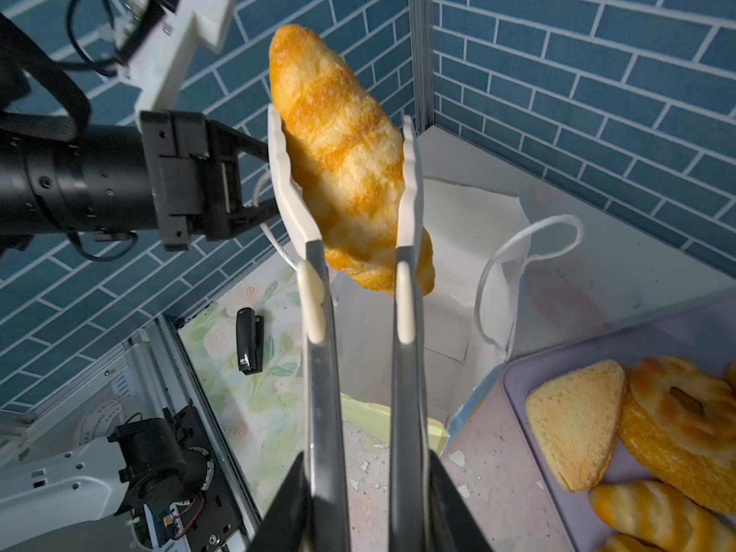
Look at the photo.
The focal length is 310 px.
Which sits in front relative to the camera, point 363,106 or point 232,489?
point 363,106
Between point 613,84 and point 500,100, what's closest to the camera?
point 613,84
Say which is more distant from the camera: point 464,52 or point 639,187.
point 464,52
